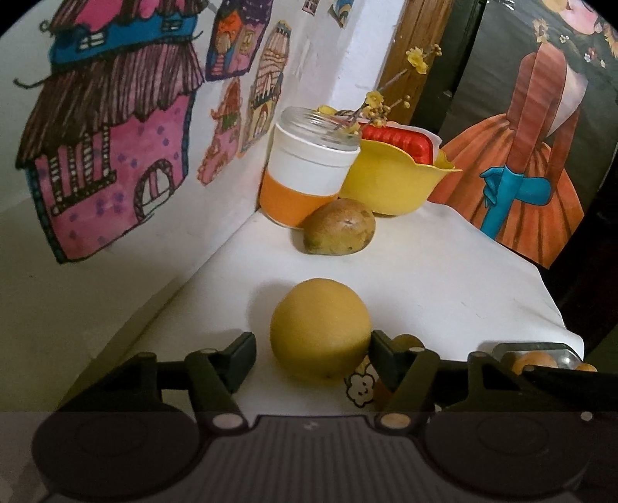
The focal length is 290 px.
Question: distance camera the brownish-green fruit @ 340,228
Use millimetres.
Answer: Around 244 millimetres.

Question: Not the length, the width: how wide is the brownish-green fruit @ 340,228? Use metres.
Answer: Around 0.066 metres.

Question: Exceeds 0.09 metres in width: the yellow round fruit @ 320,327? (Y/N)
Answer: N.

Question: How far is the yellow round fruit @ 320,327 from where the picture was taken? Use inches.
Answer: Around 5.2 inches.

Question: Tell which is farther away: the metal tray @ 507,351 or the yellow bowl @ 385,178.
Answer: The yellow bowl.

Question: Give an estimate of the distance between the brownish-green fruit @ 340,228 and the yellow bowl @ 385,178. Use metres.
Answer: Around 0.106 metres.

